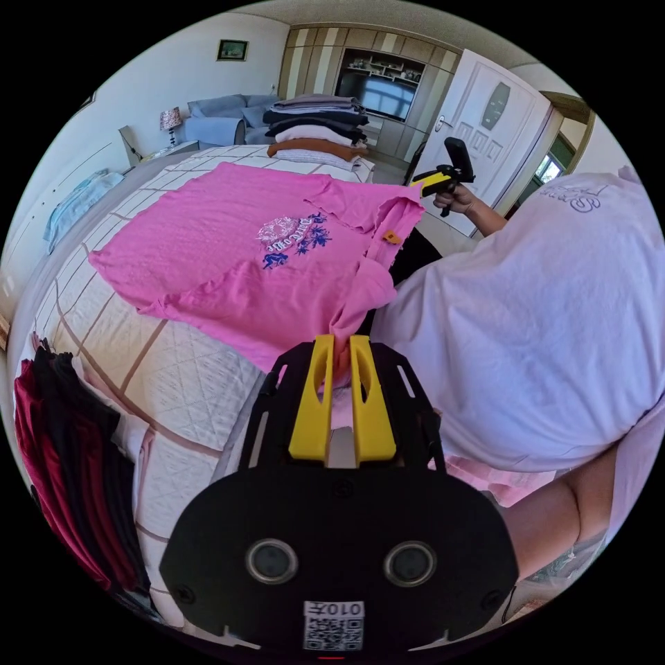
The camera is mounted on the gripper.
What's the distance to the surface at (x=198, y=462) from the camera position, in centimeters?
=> about 19.1 centimeters
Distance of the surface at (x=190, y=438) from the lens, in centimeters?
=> about 19.9 centimeters
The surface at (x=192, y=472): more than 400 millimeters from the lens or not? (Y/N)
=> N
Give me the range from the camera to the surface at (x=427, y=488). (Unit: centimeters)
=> about 4.4 centimeters
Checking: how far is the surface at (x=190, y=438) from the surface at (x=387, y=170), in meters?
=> about 3.670 meters
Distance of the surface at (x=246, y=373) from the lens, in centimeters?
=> about 28.4 centimeters
